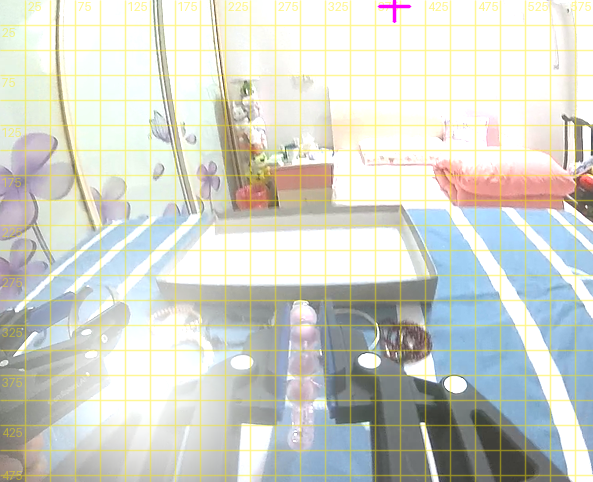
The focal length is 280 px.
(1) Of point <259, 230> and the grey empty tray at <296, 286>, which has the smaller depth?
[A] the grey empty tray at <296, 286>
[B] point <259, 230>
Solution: A
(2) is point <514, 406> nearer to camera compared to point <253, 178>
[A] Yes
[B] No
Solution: A
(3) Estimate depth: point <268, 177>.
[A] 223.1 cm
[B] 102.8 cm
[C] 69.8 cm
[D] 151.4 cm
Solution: A
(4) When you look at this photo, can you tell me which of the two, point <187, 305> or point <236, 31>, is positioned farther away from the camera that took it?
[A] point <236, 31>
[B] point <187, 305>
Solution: A
